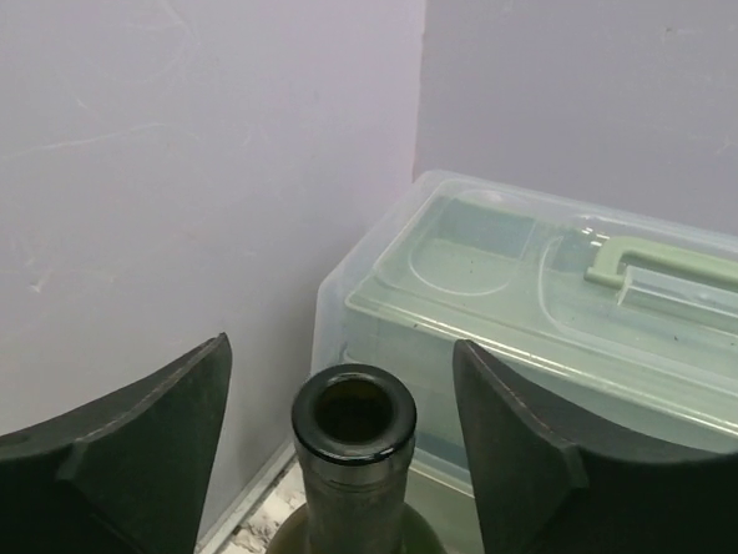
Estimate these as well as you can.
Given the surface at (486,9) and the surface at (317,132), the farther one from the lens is the surface at (486,9).
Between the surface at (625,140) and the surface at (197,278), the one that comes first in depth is the surface at (197,278).
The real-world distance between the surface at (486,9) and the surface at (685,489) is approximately 0.48 m.
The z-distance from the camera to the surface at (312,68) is 0.33 m.
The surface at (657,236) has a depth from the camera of 0.33 m.
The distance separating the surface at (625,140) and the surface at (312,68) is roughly 0.29 m.
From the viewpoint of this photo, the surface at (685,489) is 0.05 m away.
